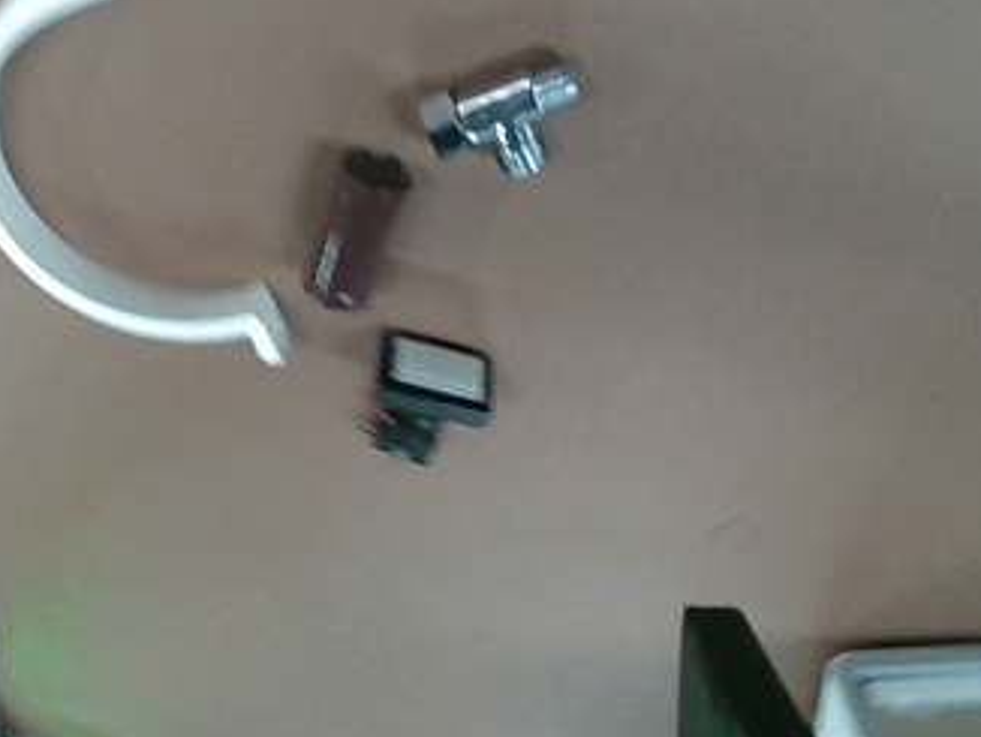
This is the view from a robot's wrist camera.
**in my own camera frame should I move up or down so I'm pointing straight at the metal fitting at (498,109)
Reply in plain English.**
Nudge it up.

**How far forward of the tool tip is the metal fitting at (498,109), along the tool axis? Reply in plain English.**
It's 27.8 centimeters.

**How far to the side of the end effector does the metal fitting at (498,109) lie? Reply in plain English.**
Should be 4.3 centimeters to the right.

